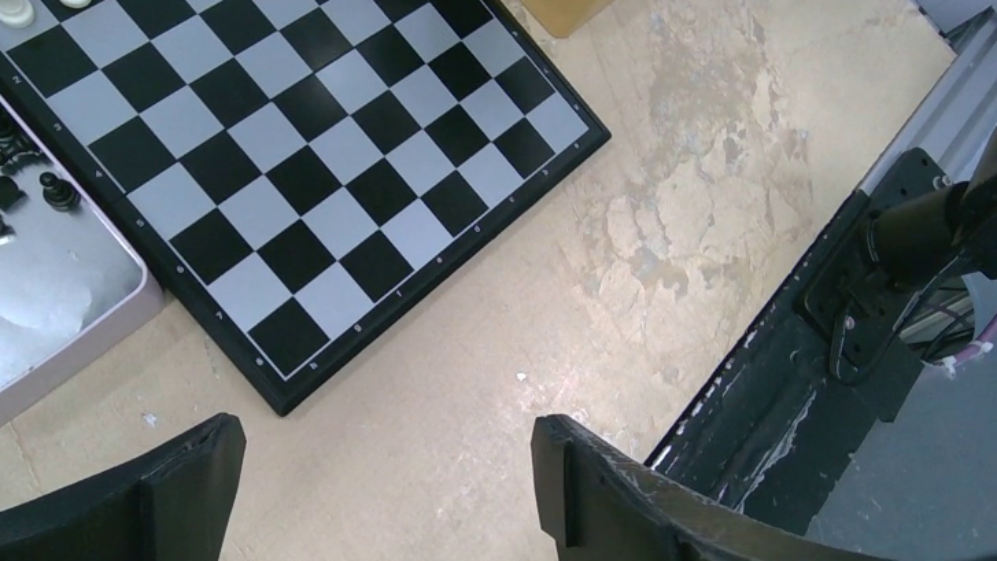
distance, fingertips to the board at (309, 137)	0.239m.
